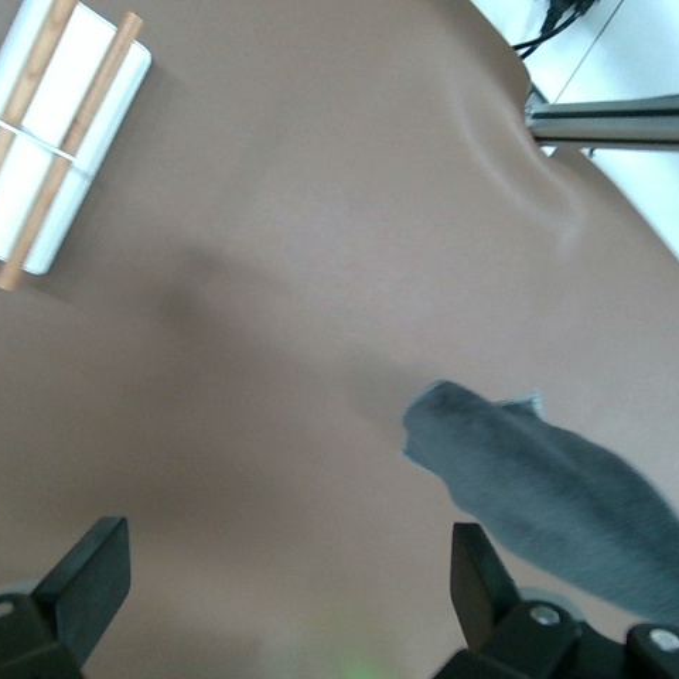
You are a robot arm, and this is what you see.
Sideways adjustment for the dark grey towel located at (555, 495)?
0.111 m to the right
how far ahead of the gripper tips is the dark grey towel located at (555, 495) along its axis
0.075 m
